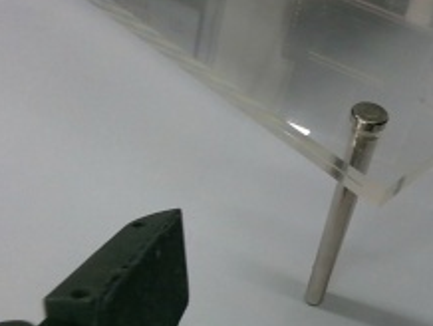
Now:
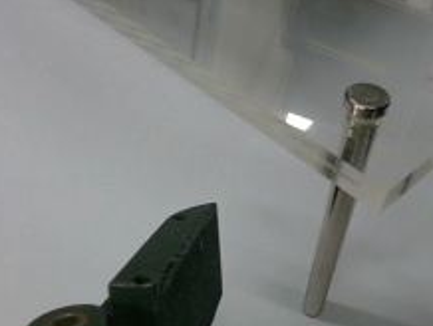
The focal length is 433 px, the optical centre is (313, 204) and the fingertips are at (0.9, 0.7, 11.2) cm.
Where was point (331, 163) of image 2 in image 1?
[338, 166]
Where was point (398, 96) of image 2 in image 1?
[395, 110]
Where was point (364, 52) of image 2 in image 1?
[363, 65]
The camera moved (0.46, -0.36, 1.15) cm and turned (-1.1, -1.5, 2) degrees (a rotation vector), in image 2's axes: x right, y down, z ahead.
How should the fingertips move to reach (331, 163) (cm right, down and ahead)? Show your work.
In image 1: (338, 166)
Lens distortion: small
Corrected for the turn = (338, 166) rotated by (1.1, 1.5, -2) degrees = (348, 156)
Disparity in x = 348 − 331 = 17 px
Pixels from centre = 348 − 313 = 35 px
Depth = (focal length × move right − pixels from centre × move ahead) ÷ disparity = (433 × 0.46 − 35 × 1.15) ÷ 17 = (199.18 − 40.25) ÷ 17 = 158.93 ÷ 17 = 9.3 cm
Right of the camera = (x − centre x) × depth ÷ focal length = (331 − 313) × 9.3 ÷ 433 = 0.4 cm
Down from the camera = (y − centre y) × depth ÷ focal length = (163 − 204) × 9.3 ÷ 433 = -0.9 cm
From the fingertips = (right, down, depth) − fingertips = (0.4, -0.9, 9.3) − (0.9, 0.7, 11.2) = (-0.5, -1.6, -1.9) cm
Between the fingers? no
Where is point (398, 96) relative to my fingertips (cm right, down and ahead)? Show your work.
In image 1: (395, 110)
Lens distortion: small
Corrected for the turn = (395, 110) rotated by (1.1, 1.5, -2) degrees = (404, 98)
Disparity in x = 404 − 398 = 6 px, too small to triangulate
Estimated depth ≈ 16.6 cm
Right of the camera = (x − centre x) × depth ÷ focal length = (398 − 313) × 16.6 ÷ 433 = 3.3 cm
Down from the camera = (y − centre y) × depth ÷ focal length = (96 − 204) × 16.6 ÷ 433 = -4.1 cm
From the fingertips = (right, down, depth) − fingertips = (3.3, -4.1, 16.6) − (0.9, 0.7, 11.2) = (2.4, -4.8, 5.4) cm
Between the fingers? no
